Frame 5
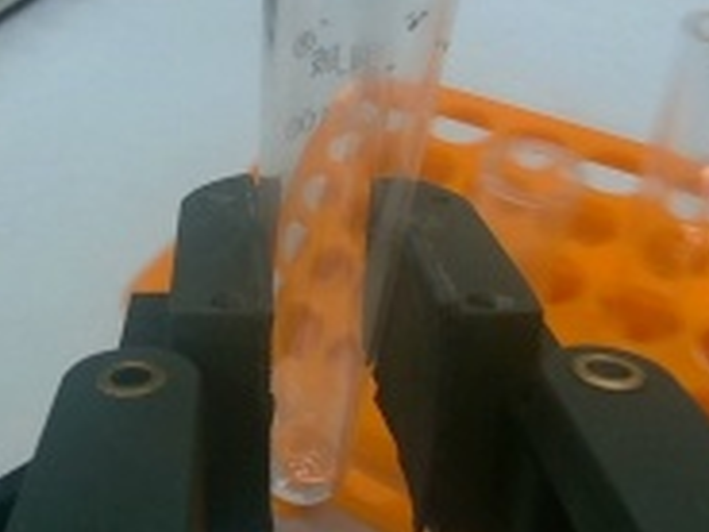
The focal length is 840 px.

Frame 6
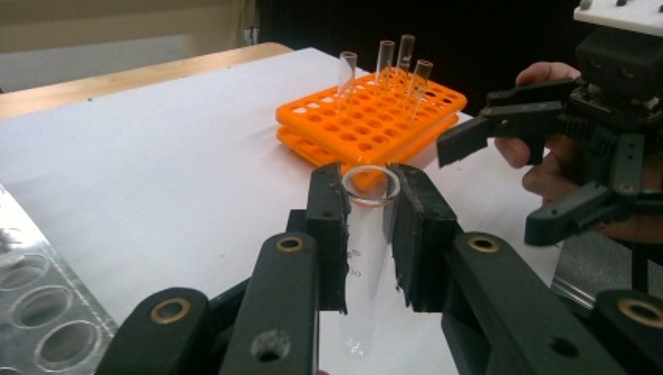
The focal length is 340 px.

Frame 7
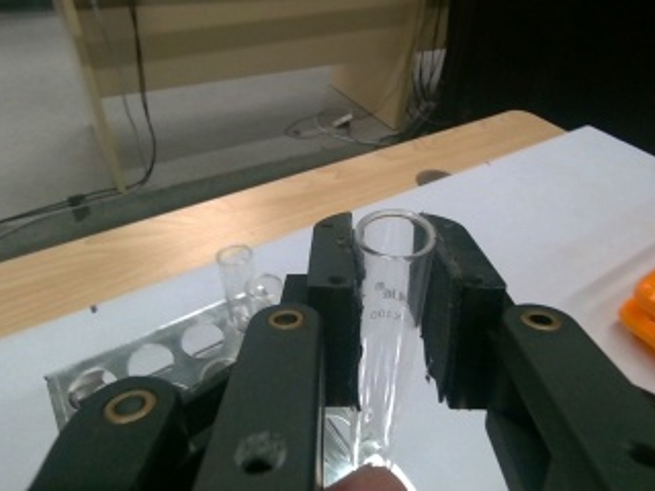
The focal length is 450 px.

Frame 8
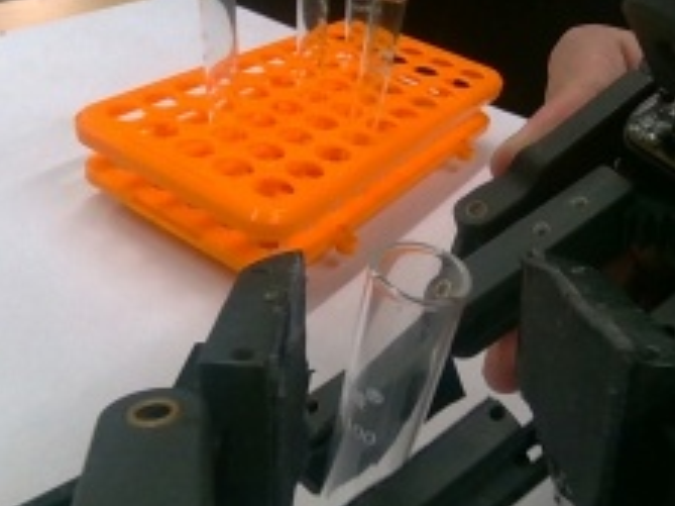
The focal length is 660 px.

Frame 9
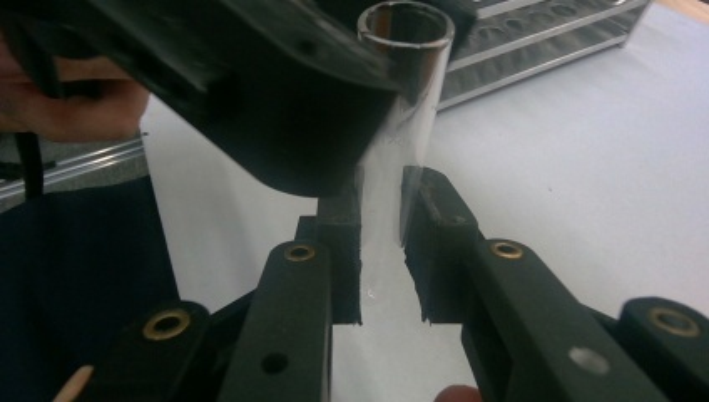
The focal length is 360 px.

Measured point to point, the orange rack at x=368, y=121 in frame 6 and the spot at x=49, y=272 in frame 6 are 28.7 cm apart.
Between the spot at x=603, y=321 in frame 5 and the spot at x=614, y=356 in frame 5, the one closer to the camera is the spot at x=614, y=356 in frame 5.
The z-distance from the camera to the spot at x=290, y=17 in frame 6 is 141.0 cm.
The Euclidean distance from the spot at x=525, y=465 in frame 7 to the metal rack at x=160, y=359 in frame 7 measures 16.2 cm.
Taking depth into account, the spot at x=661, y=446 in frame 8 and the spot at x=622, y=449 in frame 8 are 0.5 cm apart.
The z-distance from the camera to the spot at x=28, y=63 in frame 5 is 37.2 cm.
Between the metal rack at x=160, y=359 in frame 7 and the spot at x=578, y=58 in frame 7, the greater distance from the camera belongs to the spot at x=578, y=58 in frame 7.
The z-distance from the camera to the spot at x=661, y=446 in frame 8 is 7.3 cm.
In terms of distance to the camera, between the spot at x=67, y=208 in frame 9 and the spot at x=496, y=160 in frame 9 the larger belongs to the spot at x=67, y=208 in frame 9.
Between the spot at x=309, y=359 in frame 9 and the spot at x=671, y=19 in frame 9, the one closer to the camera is the spot at x=309, y=359 in frame 9.
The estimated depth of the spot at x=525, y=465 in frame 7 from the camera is 6.9 cm.
